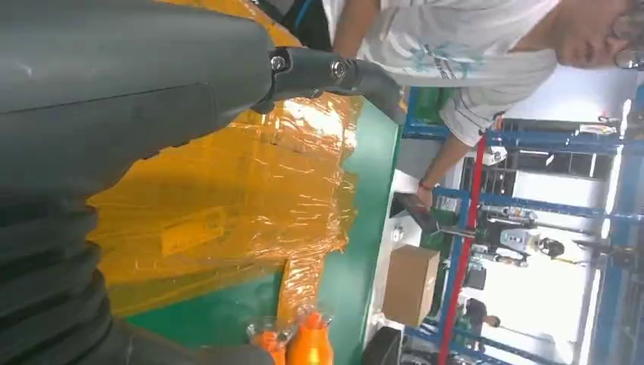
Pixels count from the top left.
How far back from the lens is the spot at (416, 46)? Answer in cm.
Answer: 70 cm
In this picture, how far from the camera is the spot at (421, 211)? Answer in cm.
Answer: 96 cm
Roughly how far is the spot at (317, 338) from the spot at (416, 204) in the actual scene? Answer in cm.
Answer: 54 cm
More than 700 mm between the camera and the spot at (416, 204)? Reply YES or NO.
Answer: YES
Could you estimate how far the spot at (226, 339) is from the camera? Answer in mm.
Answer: 413 mm
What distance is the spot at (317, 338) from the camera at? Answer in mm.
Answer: 542 mm
